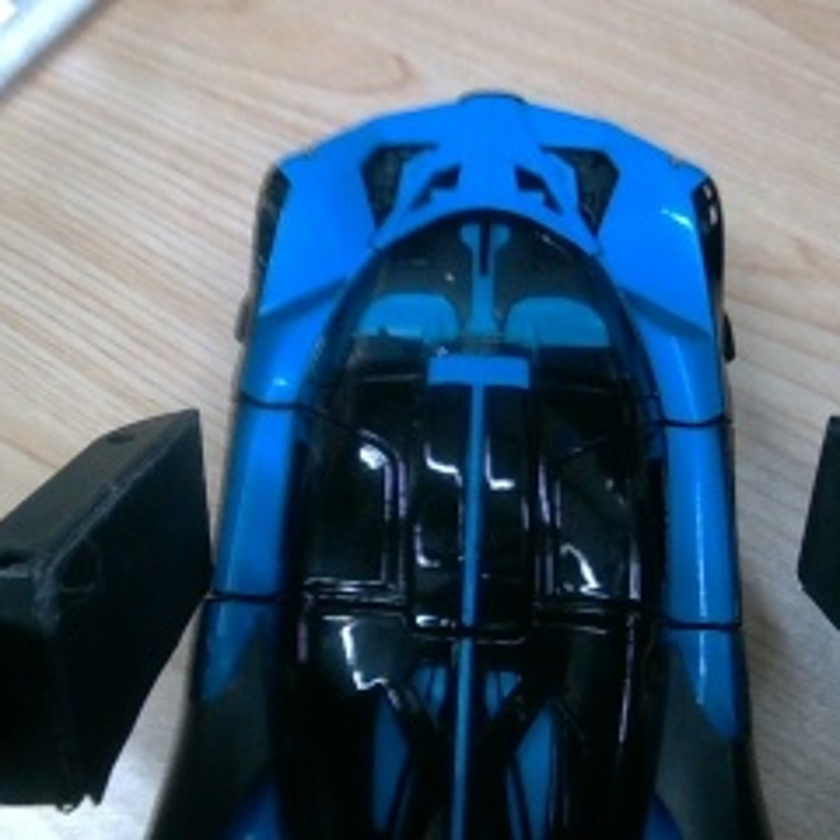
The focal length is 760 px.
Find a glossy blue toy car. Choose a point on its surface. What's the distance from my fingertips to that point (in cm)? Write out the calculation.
Where the fingertips would meet: pixel (488, 478), depth ≈ 11.2 cm
Glossy blue toy car: pixel (470, 659), depth ≈ 7.3 cm
Forward = object depth - fingertip depth = 7.3 - 11.2 = -3.9 cm
Right of the fingertips ≈ -0.5 cm
Down from the fingertips ≈ 1.5 cm
Straight-line distance = √(forward² + right² + down²) = √((-3.9)² + (-0.5)² + 1.5²) = 4.2 cm
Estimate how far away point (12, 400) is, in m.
0.13
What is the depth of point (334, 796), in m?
0.07
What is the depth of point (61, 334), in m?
0.13
